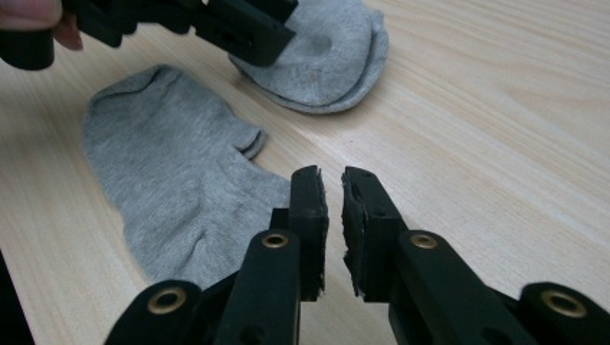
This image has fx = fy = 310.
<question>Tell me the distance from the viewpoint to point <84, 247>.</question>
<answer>0.151 m</answer>
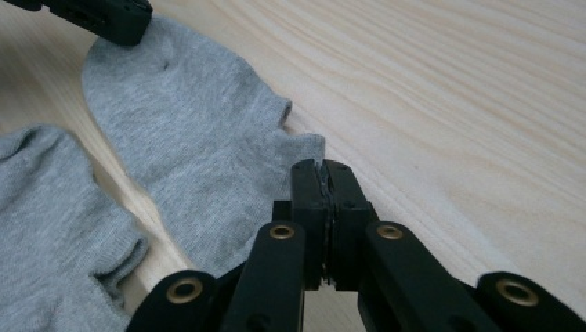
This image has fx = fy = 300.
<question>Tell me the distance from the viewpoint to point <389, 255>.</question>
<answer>0.062 m</answer>
